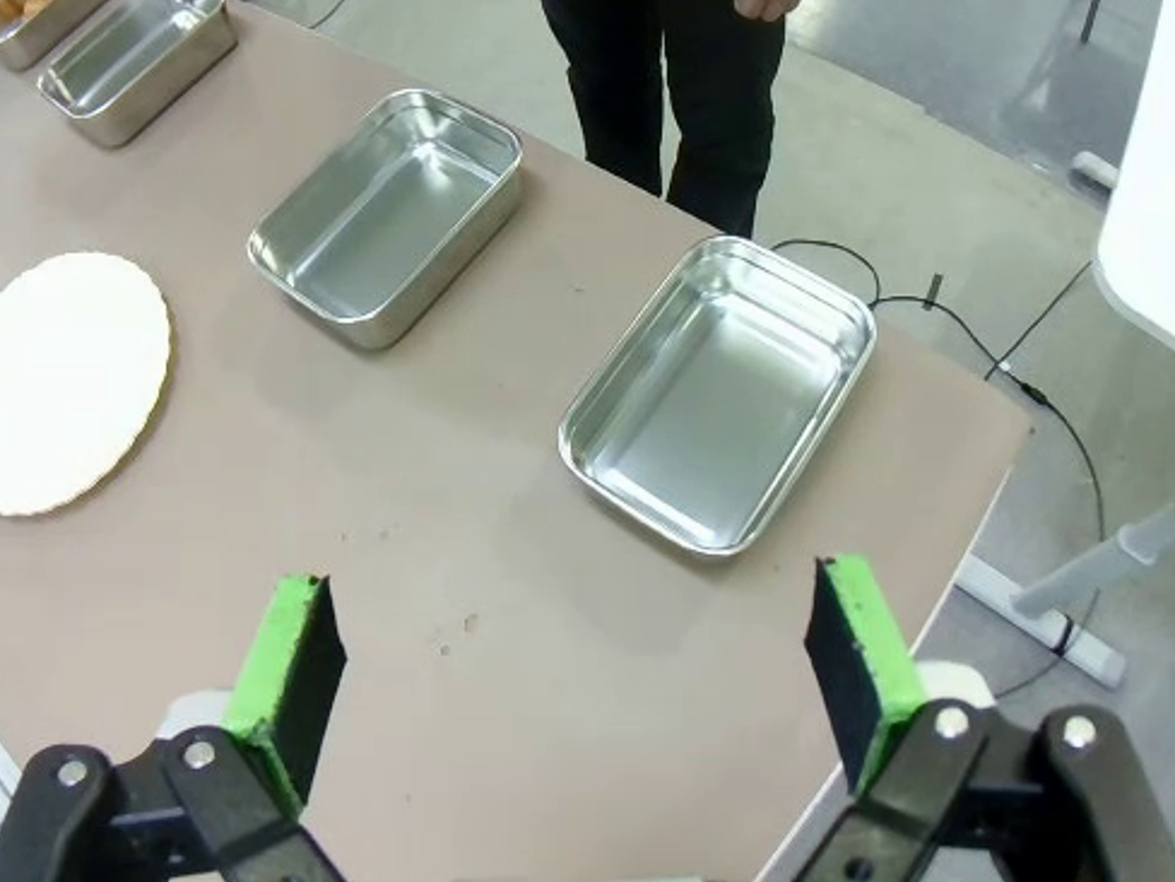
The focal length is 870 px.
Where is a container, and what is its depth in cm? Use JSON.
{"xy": [369, 239], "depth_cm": 63.7}
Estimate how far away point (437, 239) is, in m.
0.628
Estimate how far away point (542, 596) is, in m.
0.497
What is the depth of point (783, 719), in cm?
44.4
